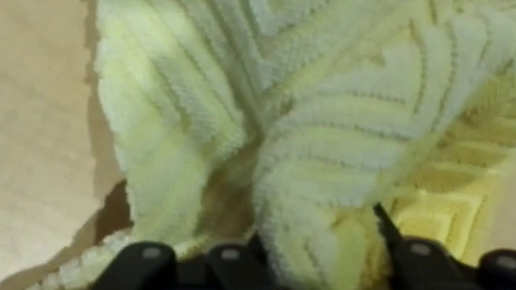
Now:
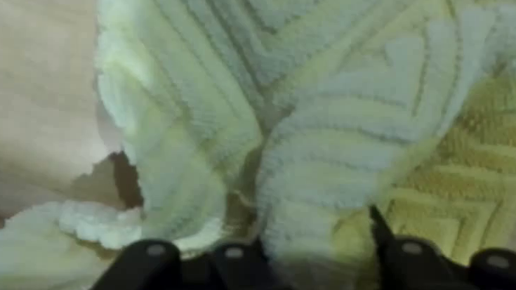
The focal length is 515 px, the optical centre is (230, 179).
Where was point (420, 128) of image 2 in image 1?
moved
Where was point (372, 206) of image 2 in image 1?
moved
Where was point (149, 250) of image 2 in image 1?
on the gripper
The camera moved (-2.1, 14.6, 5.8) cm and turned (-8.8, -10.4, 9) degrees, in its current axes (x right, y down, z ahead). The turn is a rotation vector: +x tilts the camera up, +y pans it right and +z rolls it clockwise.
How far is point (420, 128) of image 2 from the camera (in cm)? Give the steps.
Same point in image 1: it moved, so can't triangulate
Estimated depth: about 13.2 cm
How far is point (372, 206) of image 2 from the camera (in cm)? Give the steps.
Same point in image 1: it moved, so can't triangulate
Estimated depth: about 14.0 cm
